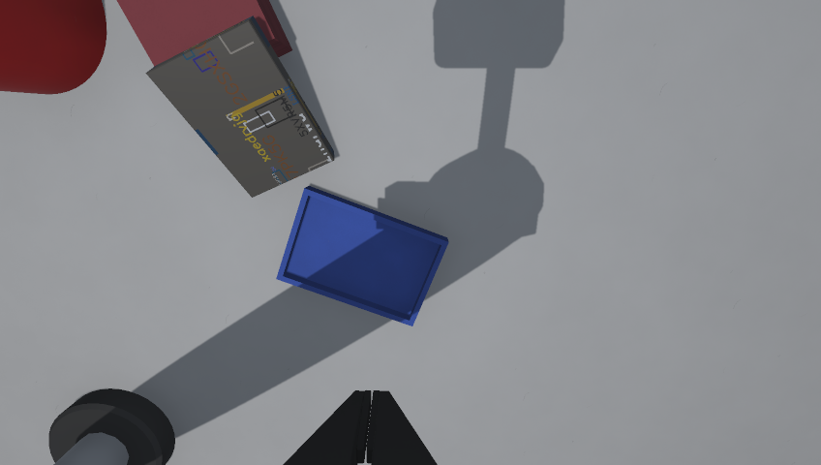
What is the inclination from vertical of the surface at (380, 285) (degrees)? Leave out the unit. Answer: 90
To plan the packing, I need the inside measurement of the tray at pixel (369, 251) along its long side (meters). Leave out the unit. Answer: 0.097
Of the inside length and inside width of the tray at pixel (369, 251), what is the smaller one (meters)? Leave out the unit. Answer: 0.062
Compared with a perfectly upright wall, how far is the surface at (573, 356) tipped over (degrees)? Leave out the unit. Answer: 90
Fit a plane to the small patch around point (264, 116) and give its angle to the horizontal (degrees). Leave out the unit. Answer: 26
